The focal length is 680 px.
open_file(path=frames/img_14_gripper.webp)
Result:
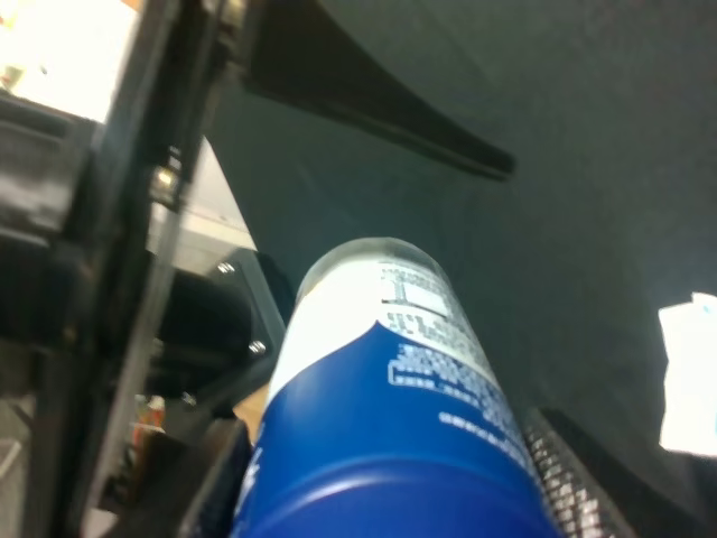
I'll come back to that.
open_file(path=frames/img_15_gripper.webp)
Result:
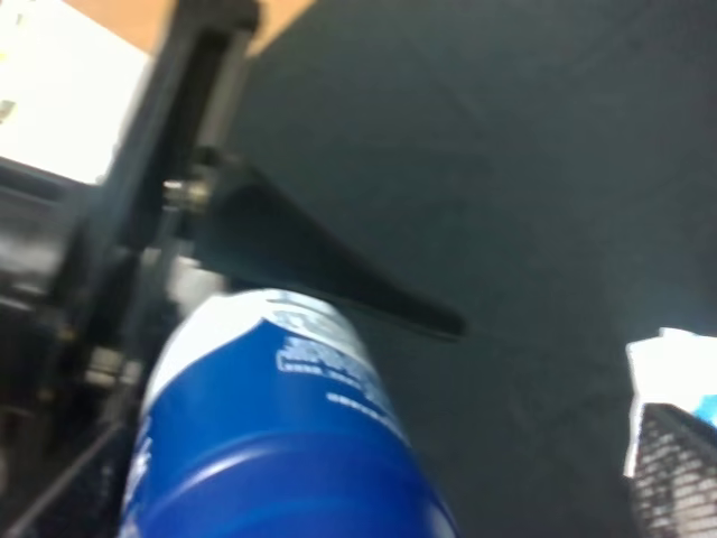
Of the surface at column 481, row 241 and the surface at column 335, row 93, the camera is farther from the surface at column 335, row 93.
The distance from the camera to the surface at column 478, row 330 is 46 cm.
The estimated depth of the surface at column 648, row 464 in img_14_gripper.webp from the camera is 39 cm.
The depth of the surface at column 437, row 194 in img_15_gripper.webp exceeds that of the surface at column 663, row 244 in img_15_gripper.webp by 8 cm.
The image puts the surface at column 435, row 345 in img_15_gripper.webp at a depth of 47 cm.
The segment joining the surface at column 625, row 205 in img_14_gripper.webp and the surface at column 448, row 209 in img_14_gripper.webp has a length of 12 cm.
